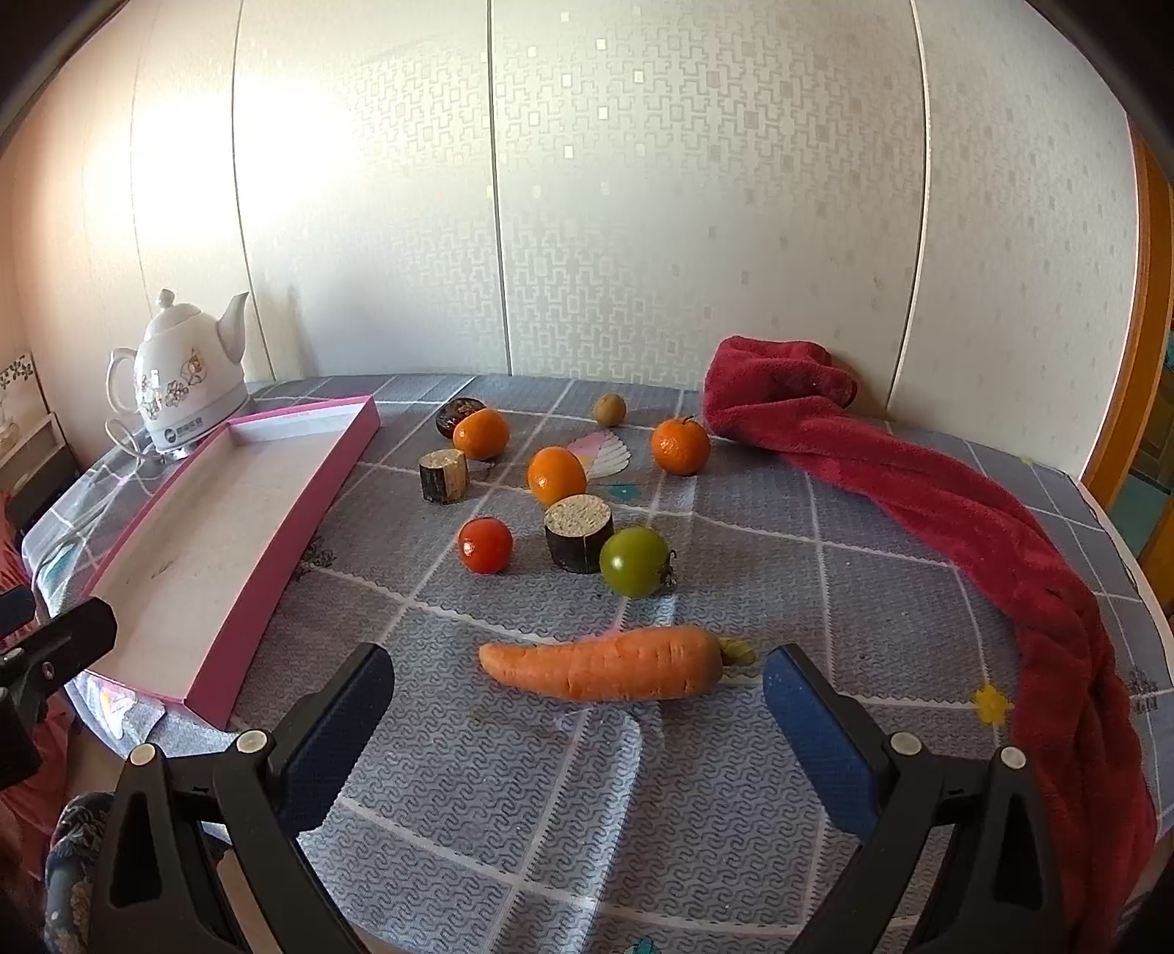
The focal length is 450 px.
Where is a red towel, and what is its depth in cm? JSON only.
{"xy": [954, 514], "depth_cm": 20.2}
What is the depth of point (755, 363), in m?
0.295
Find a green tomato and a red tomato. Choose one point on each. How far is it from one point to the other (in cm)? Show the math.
Green tomato: at (635, 561), depth ≈ 20.2 cm
Red tomato: at (486, 545), depth ≈ 22.2 cm
Difference in the image plane ≈ 7.2 cm
Depth difference = 22.2 - 20.2 = 2.0 cm
Total distance = sqrt(difference in the image plane^2 + depth difference^2) = sqrt(7.2^2 + 2.0^2) = 7.5 cm
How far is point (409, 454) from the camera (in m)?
0.327
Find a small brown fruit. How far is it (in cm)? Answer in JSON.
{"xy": [610, 408], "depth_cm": 33.9}
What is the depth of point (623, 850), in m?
0.121
